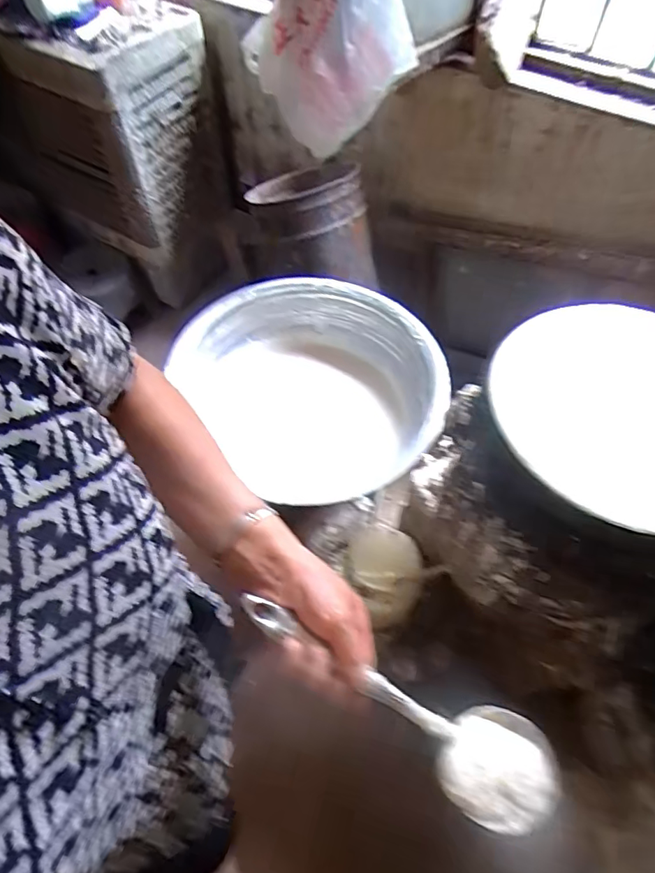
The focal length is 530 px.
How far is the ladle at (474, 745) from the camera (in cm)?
44.7
